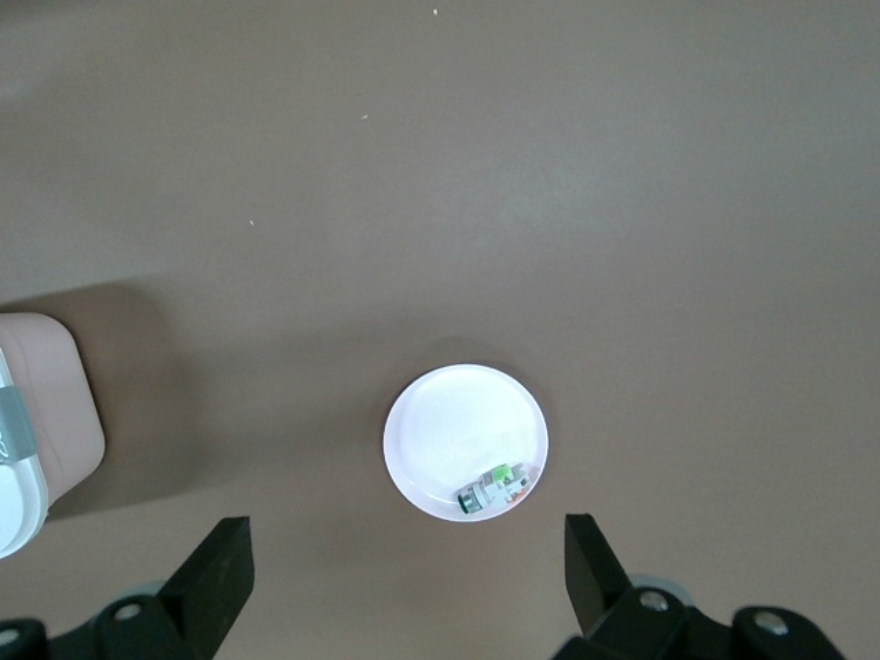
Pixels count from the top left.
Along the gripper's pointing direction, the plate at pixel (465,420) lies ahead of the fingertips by 0.435 metres.
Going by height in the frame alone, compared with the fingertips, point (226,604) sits lower.
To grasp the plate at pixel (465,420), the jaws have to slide right.
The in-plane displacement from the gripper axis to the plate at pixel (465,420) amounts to 0.040 metres right and 0.091 metres down.
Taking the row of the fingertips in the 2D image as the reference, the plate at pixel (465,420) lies above it.
